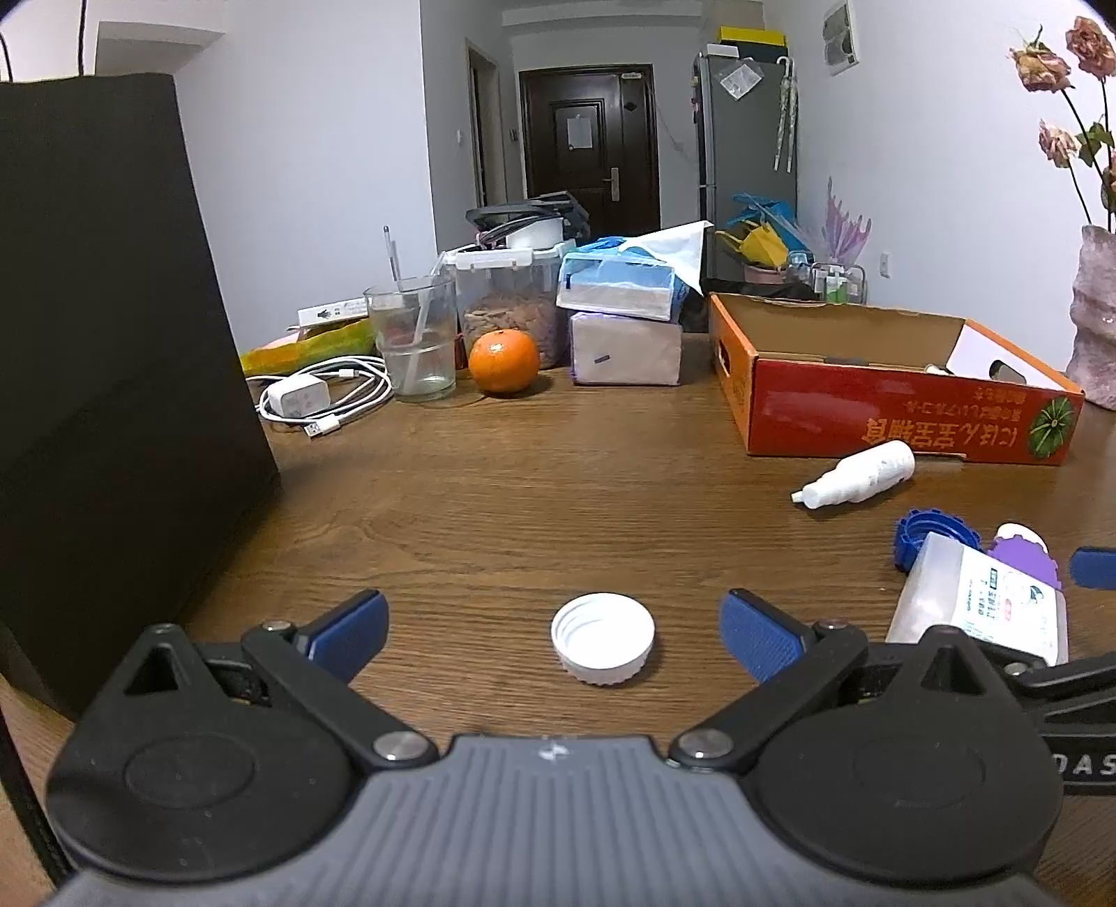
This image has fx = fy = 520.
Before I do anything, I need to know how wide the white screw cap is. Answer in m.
0.042 metres.
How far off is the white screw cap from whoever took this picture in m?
0.199 metres.
